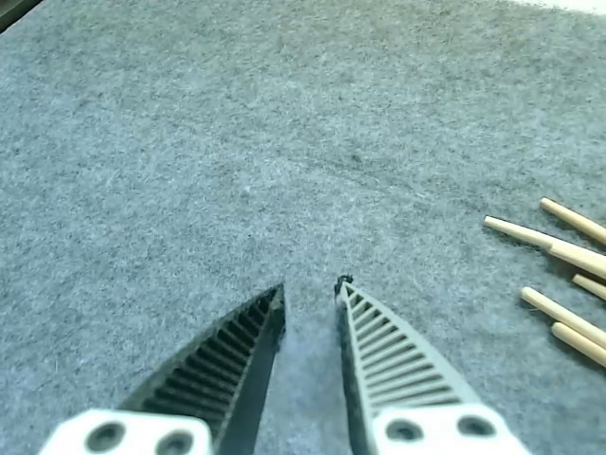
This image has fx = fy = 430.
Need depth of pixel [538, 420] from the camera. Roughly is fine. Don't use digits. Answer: Fifteen centimetres
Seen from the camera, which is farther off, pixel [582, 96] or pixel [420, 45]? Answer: Pixel [420, 45]
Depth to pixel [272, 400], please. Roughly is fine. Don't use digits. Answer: Seventeen centimetres
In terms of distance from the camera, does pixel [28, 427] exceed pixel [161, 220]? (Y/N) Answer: N
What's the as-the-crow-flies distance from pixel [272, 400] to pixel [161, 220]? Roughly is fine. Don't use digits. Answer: Twelve centimetres
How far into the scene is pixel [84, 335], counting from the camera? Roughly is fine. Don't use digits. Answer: Twenty-one centimetres
